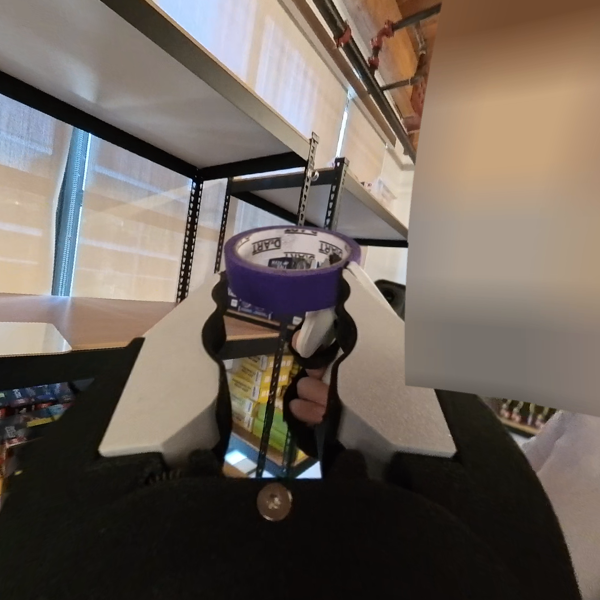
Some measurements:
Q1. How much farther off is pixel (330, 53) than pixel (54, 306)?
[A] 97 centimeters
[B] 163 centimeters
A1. A

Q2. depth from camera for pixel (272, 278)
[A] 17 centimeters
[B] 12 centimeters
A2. A

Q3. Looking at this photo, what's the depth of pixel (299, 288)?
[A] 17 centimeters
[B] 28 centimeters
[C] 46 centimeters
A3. A

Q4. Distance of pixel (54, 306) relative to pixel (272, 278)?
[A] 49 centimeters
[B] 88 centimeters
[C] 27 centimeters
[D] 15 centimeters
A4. B

